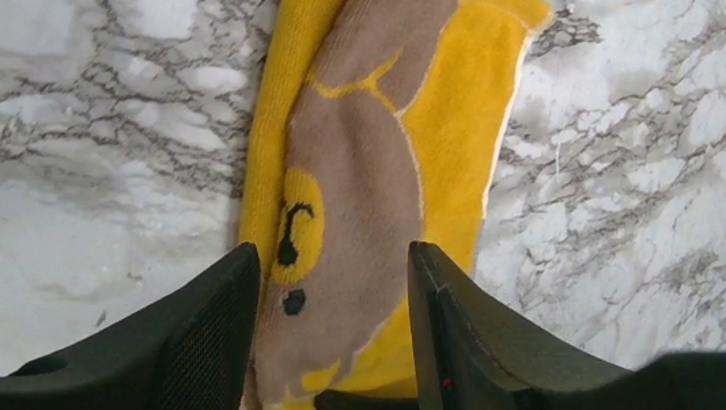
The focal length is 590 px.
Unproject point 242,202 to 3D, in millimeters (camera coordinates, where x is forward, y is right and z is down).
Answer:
(238, -49, -1)

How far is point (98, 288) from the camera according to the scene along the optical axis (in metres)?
0.219

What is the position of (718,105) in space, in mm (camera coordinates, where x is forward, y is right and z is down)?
(456, 278, -78)

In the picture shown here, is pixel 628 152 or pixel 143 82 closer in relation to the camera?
pixel 143 82

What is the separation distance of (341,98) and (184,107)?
6.0 cm

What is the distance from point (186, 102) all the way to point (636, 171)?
325 millimetres

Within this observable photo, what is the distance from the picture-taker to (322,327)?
0.262 meters

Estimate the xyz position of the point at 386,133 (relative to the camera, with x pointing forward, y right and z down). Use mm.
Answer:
(247, 10, -30)

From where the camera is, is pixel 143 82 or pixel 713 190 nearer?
pixel 143 82

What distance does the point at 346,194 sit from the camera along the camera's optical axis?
247 mm

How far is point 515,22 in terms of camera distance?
0.273 m

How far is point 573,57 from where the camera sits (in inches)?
13.21

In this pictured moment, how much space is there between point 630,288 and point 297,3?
36.4 cm

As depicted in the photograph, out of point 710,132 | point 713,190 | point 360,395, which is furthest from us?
point 713,190

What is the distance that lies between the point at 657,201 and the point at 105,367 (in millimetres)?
450

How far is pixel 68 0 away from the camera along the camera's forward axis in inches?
7.24

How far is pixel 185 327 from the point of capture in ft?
0.294

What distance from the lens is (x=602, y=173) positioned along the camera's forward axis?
0.390 m

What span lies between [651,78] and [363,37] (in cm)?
25.3

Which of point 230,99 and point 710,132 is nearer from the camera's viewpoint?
point 230,99

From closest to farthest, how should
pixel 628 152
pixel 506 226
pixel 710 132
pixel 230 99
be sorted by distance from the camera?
pixel 230 99
pixel 506 226
pixel 628 152
pixel 710 132

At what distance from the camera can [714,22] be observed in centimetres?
41.5

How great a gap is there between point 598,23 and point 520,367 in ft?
1.046
